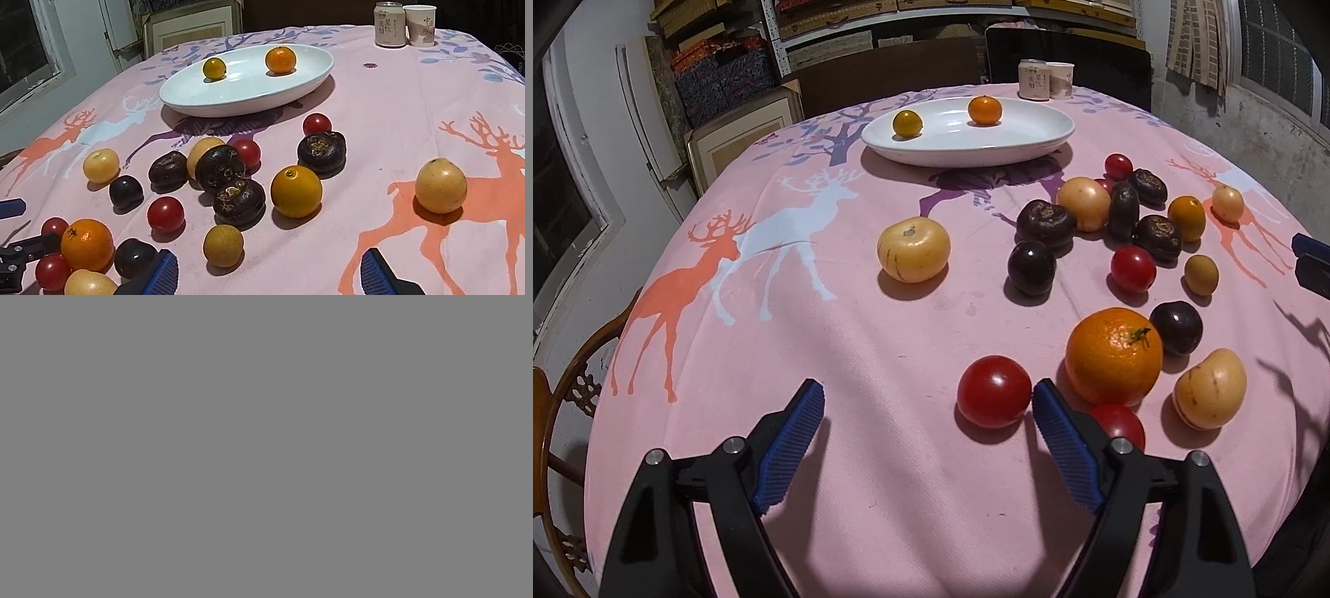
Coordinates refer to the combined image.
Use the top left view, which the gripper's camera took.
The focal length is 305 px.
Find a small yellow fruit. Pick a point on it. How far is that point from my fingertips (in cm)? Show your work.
Where the fingertips would meet: at (273, 258), depth ~ 12.9 cm
Small yellow fruit: at (223, 245), depth ~ 18.8 cm
Forward = object depth - fingertip depth = 18.8 - 12.9 = 5.9 cm
Right of the fingertips ~ -3.1 cm
Down from the fingertips ~ 0.9 cm
Straight-line distance = sqrt(forward**2 + right**2 + down**2) = sqrt(5.9**2 + (-3.1)**2 + 0.9**2) = 6.7 cm
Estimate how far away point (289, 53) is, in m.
0.44
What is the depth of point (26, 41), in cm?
103.9
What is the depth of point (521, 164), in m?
0.22
